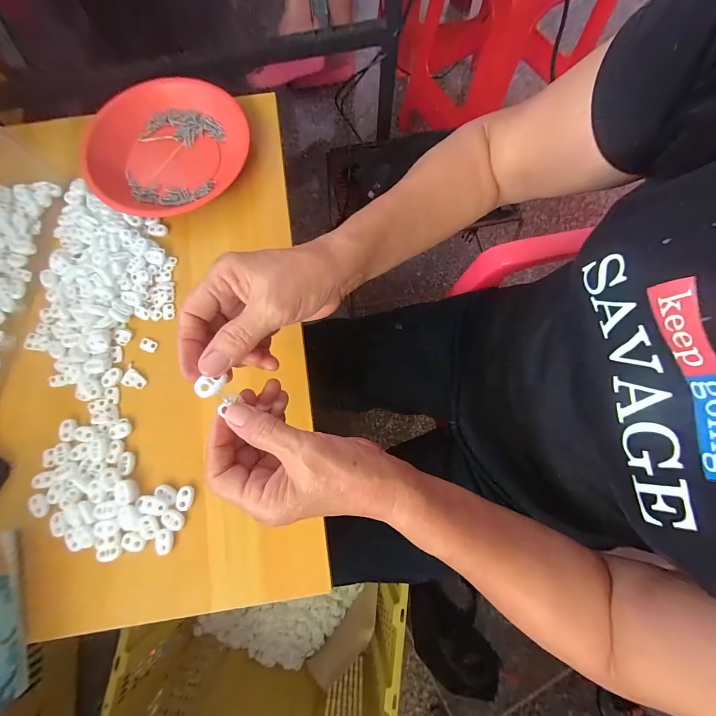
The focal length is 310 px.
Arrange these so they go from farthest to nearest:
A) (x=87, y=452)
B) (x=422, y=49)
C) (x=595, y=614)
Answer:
1. (x=422, y=49)
2. (x=87, y=452)
3. (x=595, y=614)

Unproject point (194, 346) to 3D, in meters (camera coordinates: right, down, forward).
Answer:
(-0.110, -0.008, 0.209)

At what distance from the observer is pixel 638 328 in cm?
19.3

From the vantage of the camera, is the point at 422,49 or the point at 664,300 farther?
the point at 422,49

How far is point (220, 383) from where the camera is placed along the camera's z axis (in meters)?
0.213

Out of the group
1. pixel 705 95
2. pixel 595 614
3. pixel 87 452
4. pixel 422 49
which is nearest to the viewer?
pixel 705 95

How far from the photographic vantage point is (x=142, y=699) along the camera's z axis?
0.549 m

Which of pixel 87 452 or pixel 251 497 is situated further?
pixel 87 452

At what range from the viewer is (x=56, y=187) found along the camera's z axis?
0.369 metres

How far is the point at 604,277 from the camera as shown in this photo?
0.684ft

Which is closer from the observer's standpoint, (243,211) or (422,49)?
(243,211)

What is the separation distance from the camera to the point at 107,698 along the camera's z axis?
496 millimetres

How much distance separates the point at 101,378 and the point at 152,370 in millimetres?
50

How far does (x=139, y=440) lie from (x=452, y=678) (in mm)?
786

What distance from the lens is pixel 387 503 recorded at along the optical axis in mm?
205

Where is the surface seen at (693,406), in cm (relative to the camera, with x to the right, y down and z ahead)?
(18.6, 2.7, 17.1)

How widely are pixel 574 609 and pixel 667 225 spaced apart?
263 millimetres

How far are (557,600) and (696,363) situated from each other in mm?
190

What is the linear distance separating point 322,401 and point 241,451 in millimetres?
269

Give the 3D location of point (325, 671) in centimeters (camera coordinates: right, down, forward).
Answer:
(-6.1, 58.9, 58.1)

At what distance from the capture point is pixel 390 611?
22.03 inches

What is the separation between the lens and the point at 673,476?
0.172 meters

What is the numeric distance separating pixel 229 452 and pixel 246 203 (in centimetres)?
30.7
